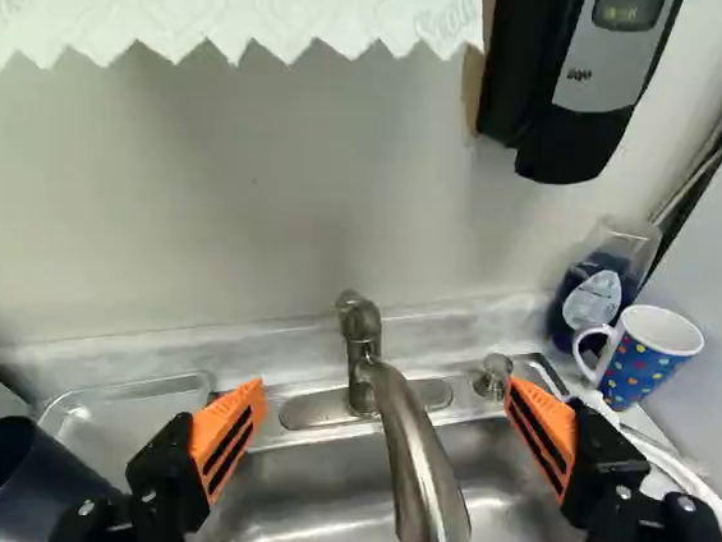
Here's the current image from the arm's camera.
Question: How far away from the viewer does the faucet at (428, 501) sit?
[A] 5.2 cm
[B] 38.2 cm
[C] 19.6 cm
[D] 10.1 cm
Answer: C

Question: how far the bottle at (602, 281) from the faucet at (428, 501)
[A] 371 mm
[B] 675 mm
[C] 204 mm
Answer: A

